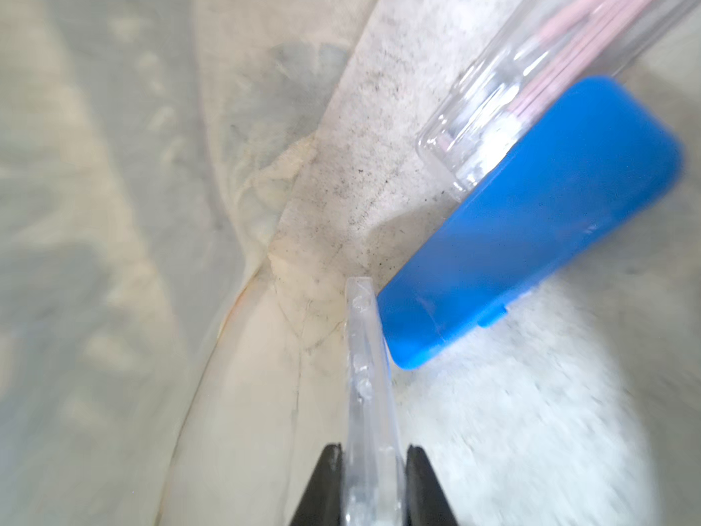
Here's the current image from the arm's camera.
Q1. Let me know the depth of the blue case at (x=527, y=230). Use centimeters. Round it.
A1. 12 centimeters from the camera.

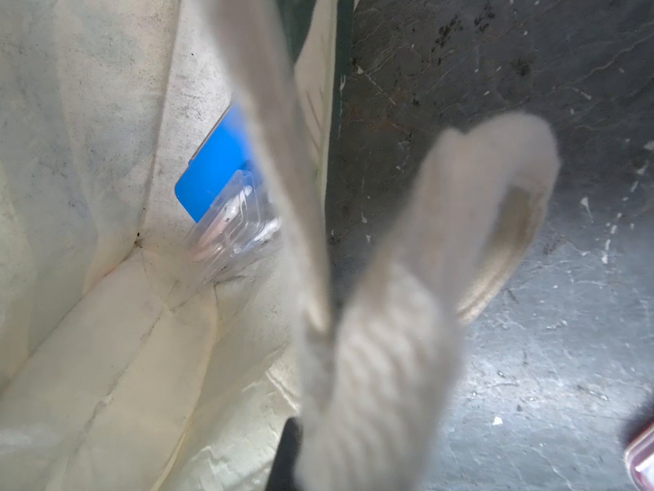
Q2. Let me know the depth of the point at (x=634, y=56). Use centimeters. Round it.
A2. 15 centimeters from the camera.

